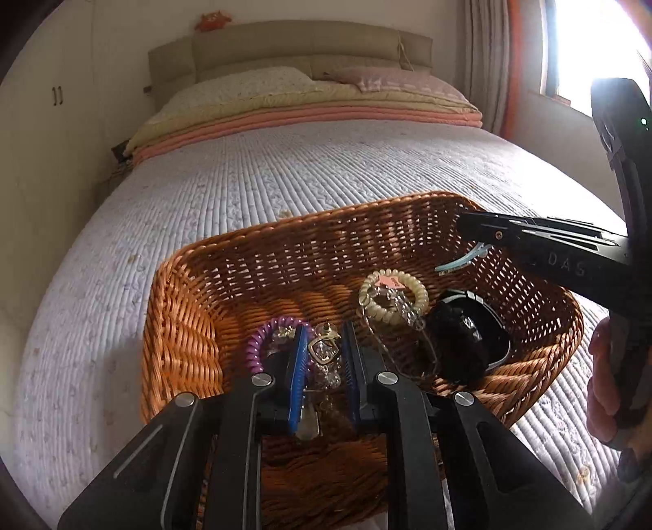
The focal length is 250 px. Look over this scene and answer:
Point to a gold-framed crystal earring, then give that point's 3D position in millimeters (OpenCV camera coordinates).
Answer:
[322, 351], at (-2, 48, 143)

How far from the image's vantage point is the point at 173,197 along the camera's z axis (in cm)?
40.0

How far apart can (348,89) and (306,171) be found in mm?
706

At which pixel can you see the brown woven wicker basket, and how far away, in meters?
(228,285), 0.190 meters

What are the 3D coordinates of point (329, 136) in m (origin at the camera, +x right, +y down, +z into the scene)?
(0.010, -0.390, 0.663)

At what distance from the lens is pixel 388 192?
1.211 feet

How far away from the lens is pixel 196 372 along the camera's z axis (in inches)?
5.13

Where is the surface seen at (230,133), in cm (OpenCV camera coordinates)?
(-35.5, -51.0, 79.1)

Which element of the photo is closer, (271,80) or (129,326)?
(129,326)

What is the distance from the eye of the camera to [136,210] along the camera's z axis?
37.9 cm

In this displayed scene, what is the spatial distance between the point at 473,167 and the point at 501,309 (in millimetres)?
475

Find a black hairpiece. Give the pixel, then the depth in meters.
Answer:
[457, 338], 0.127 meters

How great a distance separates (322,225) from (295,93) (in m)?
0.895

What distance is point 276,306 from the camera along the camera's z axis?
0.194 metres

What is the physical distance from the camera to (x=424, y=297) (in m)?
0.178

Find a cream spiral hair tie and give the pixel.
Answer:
[415,288]

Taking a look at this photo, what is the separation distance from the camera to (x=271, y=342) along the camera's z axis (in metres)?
0.158

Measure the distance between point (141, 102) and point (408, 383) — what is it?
1925 millimetres

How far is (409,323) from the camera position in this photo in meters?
0.154

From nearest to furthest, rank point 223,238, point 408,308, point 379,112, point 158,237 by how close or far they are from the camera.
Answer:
point 408,308
point 223,238
point 158,237
point 379,112

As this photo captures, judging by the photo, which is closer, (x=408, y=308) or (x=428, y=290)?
(x=408, y=308)

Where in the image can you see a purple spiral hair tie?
(258, 345)
